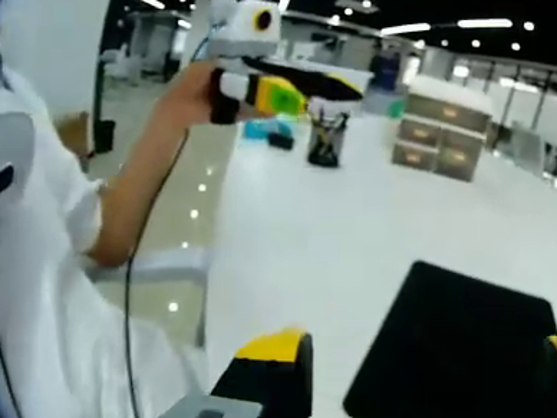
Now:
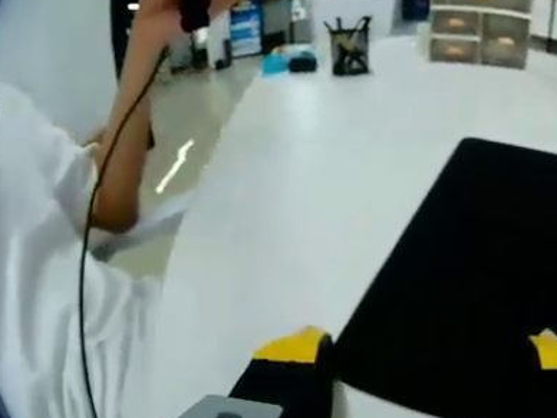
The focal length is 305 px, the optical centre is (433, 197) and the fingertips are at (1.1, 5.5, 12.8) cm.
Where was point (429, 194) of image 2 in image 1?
[392, 309]
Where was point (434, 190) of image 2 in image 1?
[395, 306]
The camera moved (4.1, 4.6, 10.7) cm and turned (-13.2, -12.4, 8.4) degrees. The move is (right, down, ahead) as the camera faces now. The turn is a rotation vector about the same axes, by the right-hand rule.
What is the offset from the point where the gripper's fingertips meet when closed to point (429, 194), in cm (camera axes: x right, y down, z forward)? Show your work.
Match in image 1: (392, 309)
Lens distortion: small
With the camera's turn undone = (392, 309) rotated by (13.2, 12.4, -8.4) degrees = (470, 234)
Disparity in x = 470 − 429 = 41 px
Pixels from centre = 470 − 433 = 37 px
Depth = (focal length × move right − pixels from centre × move ahead) ÷ disparity = (305 × 4.1 − 37 × 10.7) ÷ 41 = (1250.5 − 395.9) ÷ 41 = 854.6 ÷ 41 = 20.8 cm
Right of the camera = (x − centre x) × depth ÷ focal length = (429 − 433) × 20.8 ÷ 305 = -0.3 cm
Down from the camera = (y − centre y) × depth ÷ focal length = (194 − 197) × 20.8 ÷ 305 = -0.2 cm
Offset = (right, down, depth) − fingertips = (-0.3, -0.2, 20.8) − (1.1, 5.5, 12.8) = (-1.4, -5.7, 8.0) cm
Would the fingertips close on that exact spot? no
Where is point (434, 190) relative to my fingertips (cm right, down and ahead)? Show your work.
Match in image 1: (395, 306)
Lens distortion: too large to triangulate
Depth by eye ≈ 22.1 cm
Right of the camera = (x − centre x) × depth ÷ focal length = (434 − 433) × 22.1 ÷ 305 = 0.1 cm
Down from the camera = (y − centre y) × depth ÷ focal length = (190 − 197) × 22.1 ÷ 305 = -0.5 cm
Offset = (right, down, depth) − fingertips = (0.1, -0.5, 22.1) − (1.1, 5.5, 12.8) = (-1.0, -6.0, 9.3) cm
Would the fingertips close on that exact spot? no
